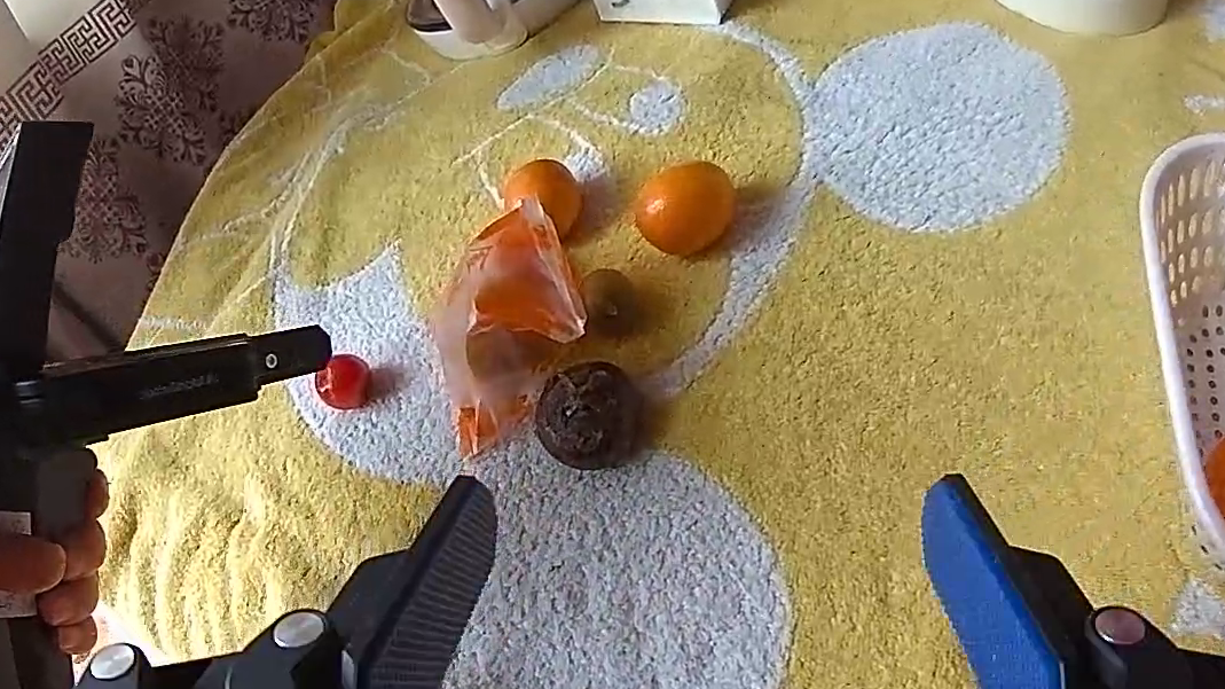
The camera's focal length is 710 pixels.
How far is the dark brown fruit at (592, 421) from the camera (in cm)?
26.1
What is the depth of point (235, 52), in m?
0.685
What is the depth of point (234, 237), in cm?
41.7
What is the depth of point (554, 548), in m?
0.244
